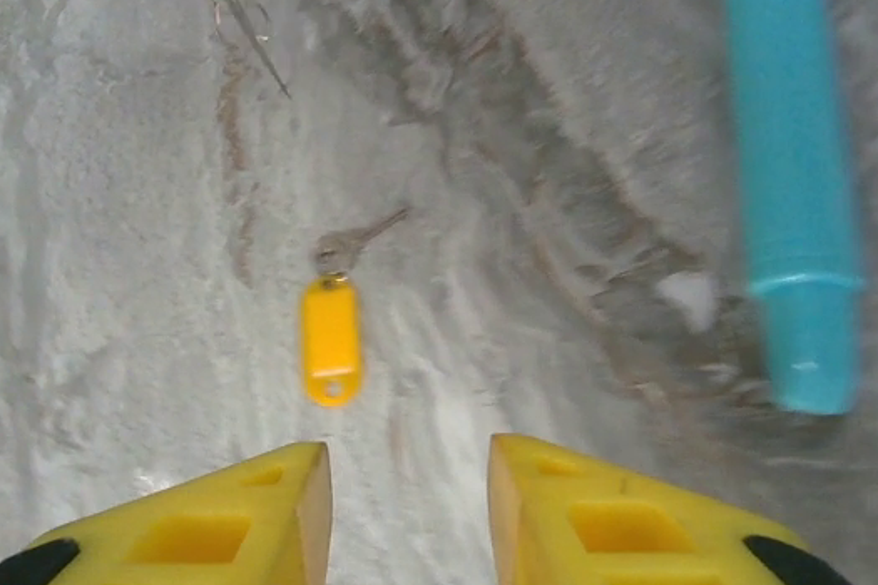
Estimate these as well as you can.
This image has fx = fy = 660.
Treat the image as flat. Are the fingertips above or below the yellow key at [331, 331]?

In the image, the fingertips are below the yellow key at [331, 331].

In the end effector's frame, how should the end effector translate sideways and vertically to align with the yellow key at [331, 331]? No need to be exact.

It's 3 cm to the left and 7 cm down.

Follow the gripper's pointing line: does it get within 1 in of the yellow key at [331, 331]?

No.

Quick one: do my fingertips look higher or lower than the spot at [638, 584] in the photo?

The fingertips are higher in the photo.

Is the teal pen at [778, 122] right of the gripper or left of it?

For the teal pen at [778, 122], it's right.

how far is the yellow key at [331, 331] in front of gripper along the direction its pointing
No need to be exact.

Approx. 13 cm.

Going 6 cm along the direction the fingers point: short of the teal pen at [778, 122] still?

Yes.

